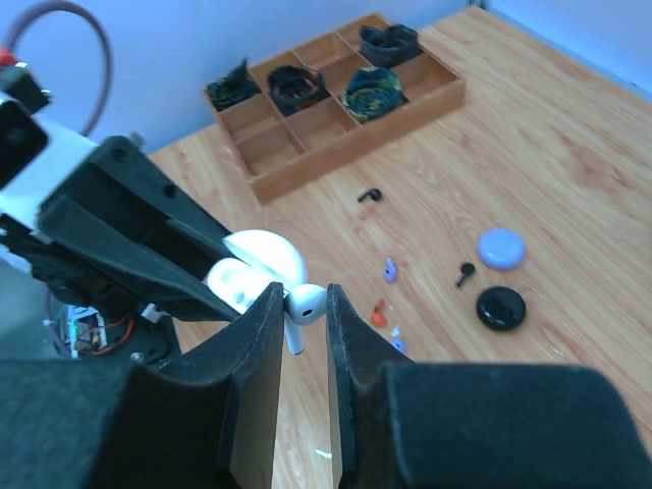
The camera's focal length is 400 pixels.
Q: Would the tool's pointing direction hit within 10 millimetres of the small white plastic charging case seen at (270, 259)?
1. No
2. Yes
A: 1
